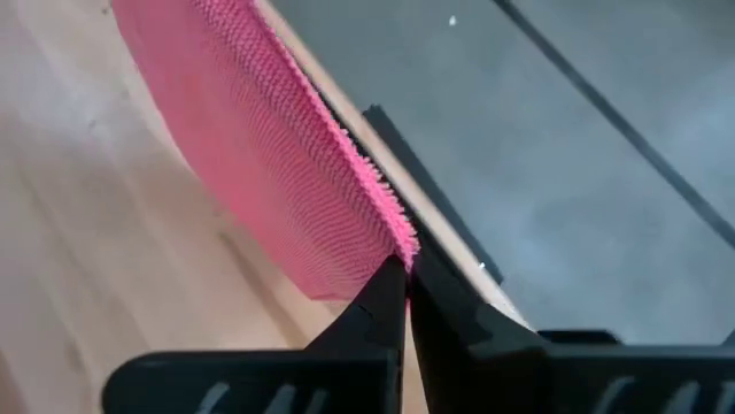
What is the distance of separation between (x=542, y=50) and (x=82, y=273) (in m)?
1.895

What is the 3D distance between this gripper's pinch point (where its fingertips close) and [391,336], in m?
0.049

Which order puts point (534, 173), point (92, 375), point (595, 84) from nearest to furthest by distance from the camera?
point (92, 375), point (534, 173), point (595, 84)

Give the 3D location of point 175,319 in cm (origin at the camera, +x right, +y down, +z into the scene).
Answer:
(-16.8, 9.3, 31.3)

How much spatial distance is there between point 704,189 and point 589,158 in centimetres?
53.3

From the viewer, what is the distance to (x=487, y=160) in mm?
1474

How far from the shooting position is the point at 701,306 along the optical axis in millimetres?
1402

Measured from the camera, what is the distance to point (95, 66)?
37.5 cm

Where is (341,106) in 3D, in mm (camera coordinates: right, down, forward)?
(-34, -109, 397)

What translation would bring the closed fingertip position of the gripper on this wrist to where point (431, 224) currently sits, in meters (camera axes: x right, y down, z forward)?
(0.048, -0.002, 0.264)

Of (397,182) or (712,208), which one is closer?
(397,182)

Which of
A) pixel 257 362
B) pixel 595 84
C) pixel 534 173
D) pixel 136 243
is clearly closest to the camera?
pixel 257 362

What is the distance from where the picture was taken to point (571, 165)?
4.997 feet

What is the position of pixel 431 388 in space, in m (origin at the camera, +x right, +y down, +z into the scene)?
(0.012, 0.038, 0.079)

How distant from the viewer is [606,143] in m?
1.583

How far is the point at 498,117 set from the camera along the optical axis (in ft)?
5.067

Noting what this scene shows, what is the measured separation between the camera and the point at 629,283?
1389mm

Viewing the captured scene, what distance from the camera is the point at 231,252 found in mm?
337

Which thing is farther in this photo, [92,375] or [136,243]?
[136,243]

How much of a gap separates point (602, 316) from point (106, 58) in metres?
1.558

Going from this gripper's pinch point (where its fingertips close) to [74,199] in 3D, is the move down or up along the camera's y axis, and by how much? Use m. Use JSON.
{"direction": "up", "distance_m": 0.027}

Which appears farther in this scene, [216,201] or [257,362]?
[216,201]

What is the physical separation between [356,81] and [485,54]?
60.2 cm

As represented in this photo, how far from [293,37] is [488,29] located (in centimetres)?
155.4

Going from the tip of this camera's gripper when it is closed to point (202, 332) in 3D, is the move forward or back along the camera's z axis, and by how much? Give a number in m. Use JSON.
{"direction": "forward", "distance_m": 0.203}

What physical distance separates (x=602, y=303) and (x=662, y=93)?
1074 millimetres

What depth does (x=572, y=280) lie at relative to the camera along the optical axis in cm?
136.4
